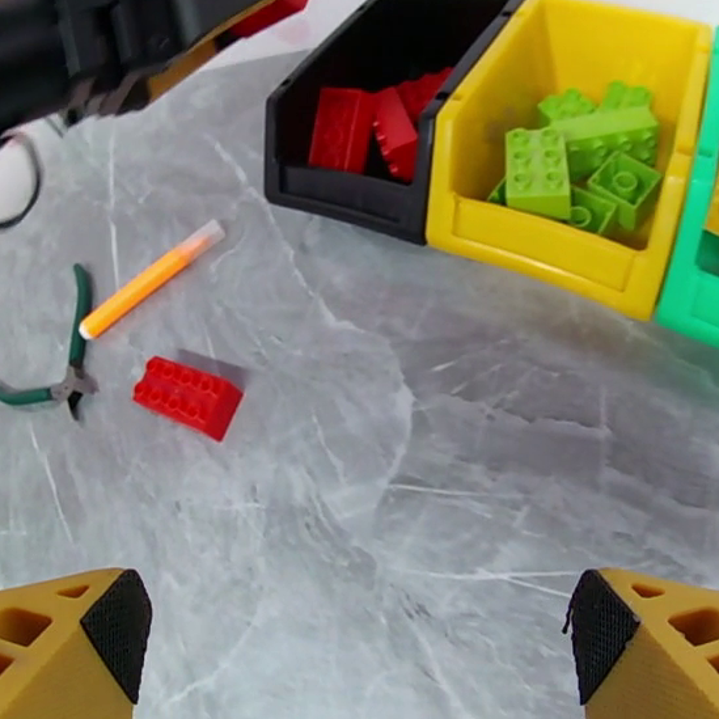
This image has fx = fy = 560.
Operator: After mirroring the image left-to-right, is the yellow container at x=561, y=42 on the left or right side?
Robot: left
Operator: If the next step is grabbing the red lego at x=189, y=396, which way, right or left in the camera image, should the gripper head?
Robot: left
Operator: Suppose a robot must pull the red lego at x=189, y=396, not push it, so it lines up with the image centre. Which side of the red lego at x=189, y=396 should the gripper hold, left or right?
Robot: right
